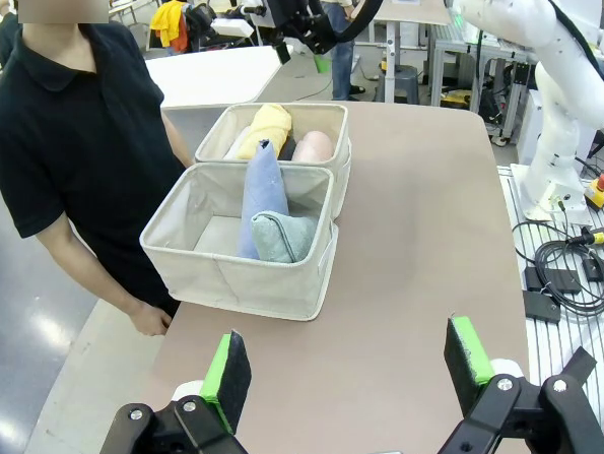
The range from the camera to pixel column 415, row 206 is 0.73 metres.
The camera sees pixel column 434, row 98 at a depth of 2.27 metres.
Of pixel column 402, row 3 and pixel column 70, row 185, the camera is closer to pixel column 70, row 185.
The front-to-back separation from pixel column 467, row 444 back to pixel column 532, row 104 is 1.80 metres.
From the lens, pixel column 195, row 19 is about 3.25 metres away.
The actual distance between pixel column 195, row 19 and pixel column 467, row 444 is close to 4.01 metres.
